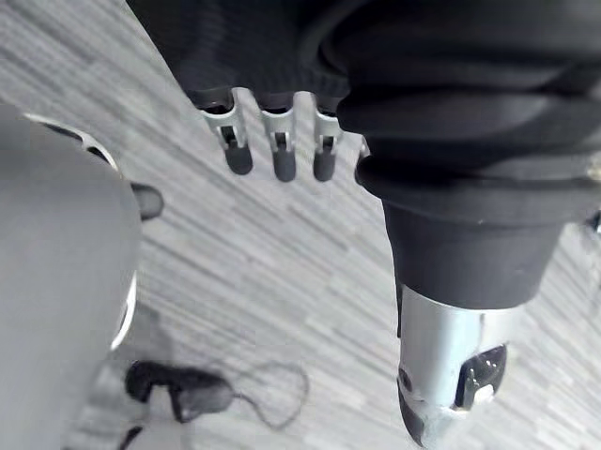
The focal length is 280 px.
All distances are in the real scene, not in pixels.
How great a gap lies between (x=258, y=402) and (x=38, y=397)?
60.6cm

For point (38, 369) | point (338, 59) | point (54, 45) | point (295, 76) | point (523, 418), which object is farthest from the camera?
point (523, 418)

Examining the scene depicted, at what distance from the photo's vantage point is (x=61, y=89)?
1.603ft

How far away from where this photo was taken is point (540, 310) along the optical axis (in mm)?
926

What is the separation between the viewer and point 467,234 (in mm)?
62

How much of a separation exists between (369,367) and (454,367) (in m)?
0.71

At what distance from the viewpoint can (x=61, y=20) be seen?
1.564ft

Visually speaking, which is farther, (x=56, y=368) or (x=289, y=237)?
(x=289, y=237)

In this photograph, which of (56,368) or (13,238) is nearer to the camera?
(13,238)

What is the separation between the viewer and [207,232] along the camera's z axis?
0.58 meters

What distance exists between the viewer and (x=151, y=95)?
544 millimetres

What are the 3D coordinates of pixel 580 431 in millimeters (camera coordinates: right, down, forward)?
(1075, 780, 1081)

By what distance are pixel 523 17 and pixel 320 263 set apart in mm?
641

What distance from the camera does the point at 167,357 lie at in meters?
0.57

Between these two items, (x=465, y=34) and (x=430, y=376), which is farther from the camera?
(x=430, y=376)

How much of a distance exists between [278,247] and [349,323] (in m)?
0.26

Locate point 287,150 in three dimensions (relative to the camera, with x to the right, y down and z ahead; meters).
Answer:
(-0.015, -0.059, 0.197)

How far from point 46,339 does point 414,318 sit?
13.4cm

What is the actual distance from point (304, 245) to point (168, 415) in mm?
449

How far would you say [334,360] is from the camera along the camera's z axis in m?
0.69

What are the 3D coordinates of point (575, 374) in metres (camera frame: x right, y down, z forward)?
(0.990, 0.521, 1.032)

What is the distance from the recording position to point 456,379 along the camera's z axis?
0.09m

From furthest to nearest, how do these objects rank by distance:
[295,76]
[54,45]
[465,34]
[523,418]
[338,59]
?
[523,418]
[54,45]
[295,76]
[338,59]
[465,34]
